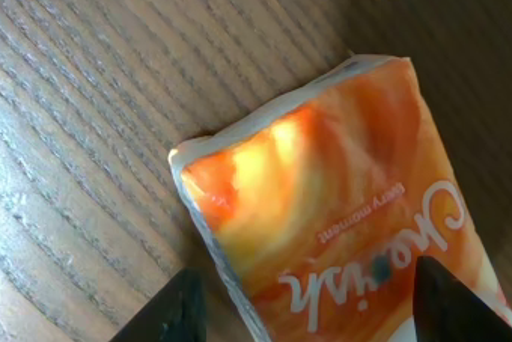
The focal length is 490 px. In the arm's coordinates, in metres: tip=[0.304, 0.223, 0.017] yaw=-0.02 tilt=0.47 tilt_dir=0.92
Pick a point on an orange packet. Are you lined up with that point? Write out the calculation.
Orange packet: pixel (347, 219)
Spot straight below the gripper: (297, 305)
Error right in the image ≈ 0.010 m
Error up in the image ≈ 0.017 m
Image right, in the arm's axes = (cos(yaw), sin(yaw)) = (cos(-0.02), sin(-0.02)) = (1.000, -0.020)
Image up, in the arm's axes = (-sin(yaw), cos(yaw)) = (0.020, 1.000)
Move = error right × image right + error up × image up = 0.010 × (1.000, -0.020) + 0.017 × (0.020, 1.000) = (0.010, 0.017) m
Goal = tip + move = (0.304, 0.223) + (0.010, 0.017) = (0.314, 0.240) m
Length of the move = √(0.010² + 0.017²) = 0.01972 m
Lined up (within 0.02 m)? 0.01972 < 0.02, so yes
